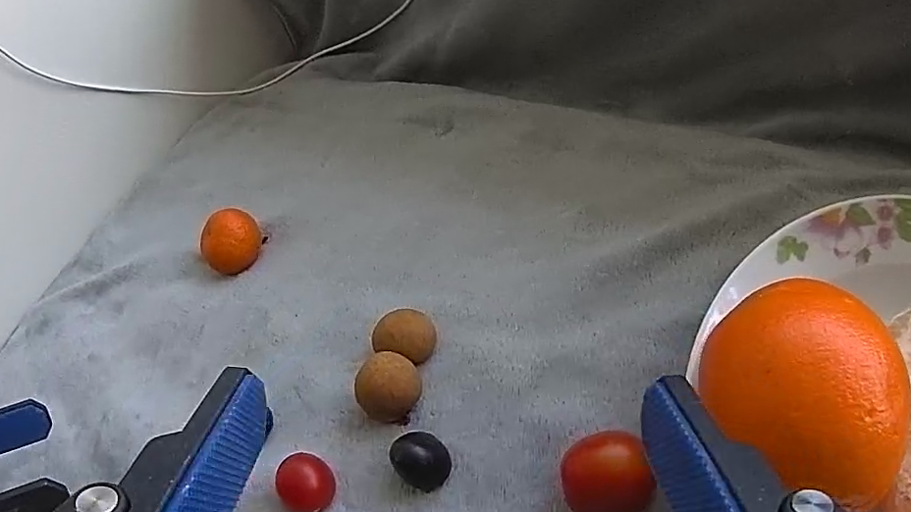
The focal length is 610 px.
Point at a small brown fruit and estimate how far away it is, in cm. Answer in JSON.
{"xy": [387, 384], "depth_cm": 22.6}
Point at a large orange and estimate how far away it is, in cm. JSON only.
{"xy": [801, 371], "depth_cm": 12.9}
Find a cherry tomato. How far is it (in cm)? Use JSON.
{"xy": [605, 477], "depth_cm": 17.4}
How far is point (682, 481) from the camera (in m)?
0.087
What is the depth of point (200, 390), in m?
0.275
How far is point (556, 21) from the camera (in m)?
0.339
